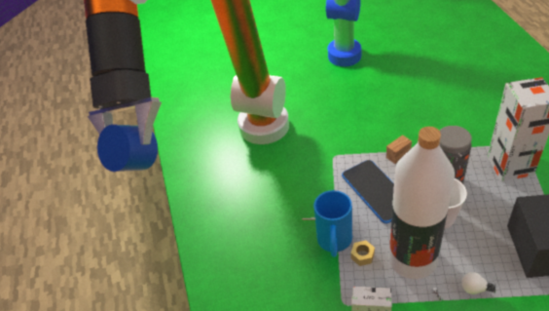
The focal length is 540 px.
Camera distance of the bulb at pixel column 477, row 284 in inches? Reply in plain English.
The camera is 34.1 inches from the bulb at pixel column 477, row 284.
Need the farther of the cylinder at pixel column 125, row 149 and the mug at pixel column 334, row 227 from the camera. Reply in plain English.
The mug, by depth.
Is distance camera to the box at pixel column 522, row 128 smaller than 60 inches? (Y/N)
Y
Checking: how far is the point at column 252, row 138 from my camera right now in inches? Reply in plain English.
Roughly 47.1 inches.
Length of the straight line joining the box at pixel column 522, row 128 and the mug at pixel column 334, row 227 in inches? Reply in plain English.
~15.3 inches
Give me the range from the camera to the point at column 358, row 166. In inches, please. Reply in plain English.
Roughly 43.9 inches.
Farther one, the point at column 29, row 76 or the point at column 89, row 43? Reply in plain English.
The farther one is the point at column 29, row 76.
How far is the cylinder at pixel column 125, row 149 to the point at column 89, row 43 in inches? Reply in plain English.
approx 5.8 inches
